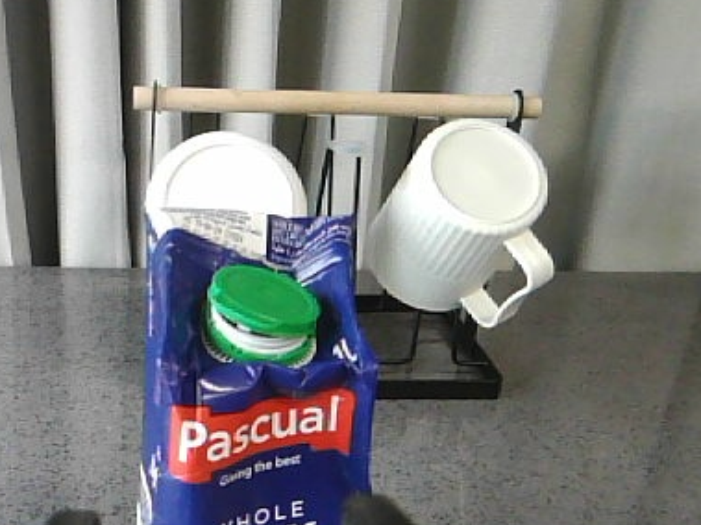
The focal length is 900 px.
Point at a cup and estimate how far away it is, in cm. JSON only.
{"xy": [470, 191], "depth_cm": 49.2}
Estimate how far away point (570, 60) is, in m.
0.726
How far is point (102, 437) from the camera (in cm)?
51.5
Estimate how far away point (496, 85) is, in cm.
68.7
